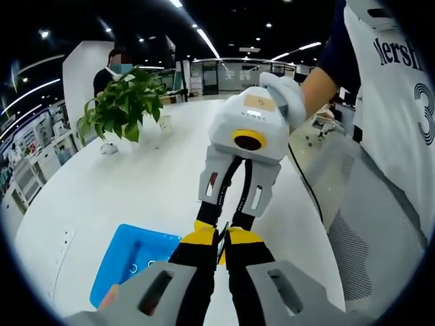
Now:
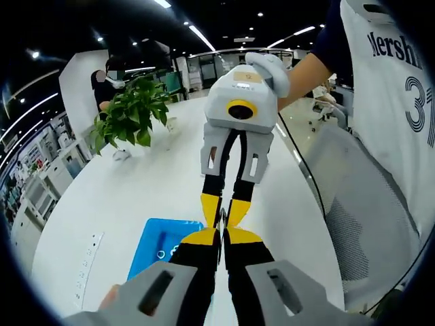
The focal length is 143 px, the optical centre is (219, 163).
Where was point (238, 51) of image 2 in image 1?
[242, 60]
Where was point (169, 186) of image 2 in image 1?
[152, 188]
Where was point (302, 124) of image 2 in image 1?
[298, 138]
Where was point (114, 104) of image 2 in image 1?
[107, 93]
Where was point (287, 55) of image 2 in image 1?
[290, 69]
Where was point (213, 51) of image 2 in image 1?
[217, 58]
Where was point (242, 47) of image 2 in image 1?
[246, 57]
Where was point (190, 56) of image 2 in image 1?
[194, 60]
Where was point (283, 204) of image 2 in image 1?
[284, 221]
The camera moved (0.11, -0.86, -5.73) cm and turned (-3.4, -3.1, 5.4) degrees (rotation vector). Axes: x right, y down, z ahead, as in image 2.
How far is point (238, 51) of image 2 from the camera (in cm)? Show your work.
Match in image 1: (242, 60)
Lens distortion: too large to triangulate
Estimated depth ≈ 468.1 cm
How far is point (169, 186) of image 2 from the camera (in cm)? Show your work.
Match in image 1: (152, 188)
Lens distortion: too large to triangulate
Estimated depth ≈ 40.9 cm
